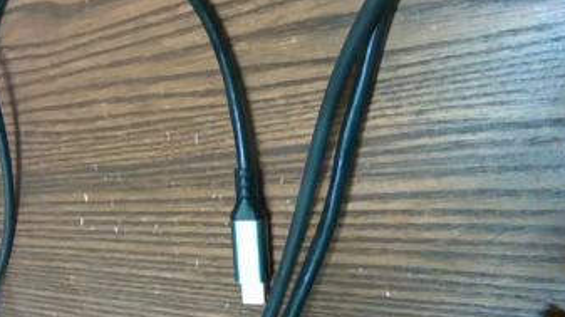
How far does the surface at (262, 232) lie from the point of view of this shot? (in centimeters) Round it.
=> 16 centimeters
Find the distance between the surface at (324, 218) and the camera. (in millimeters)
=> 155 millimeters
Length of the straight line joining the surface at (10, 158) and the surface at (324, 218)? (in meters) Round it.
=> 0.16 meters
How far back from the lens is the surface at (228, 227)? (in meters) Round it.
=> 0.18 meters
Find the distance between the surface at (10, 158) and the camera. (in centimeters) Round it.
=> 24 centimeters
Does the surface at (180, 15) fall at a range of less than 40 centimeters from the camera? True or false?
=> true
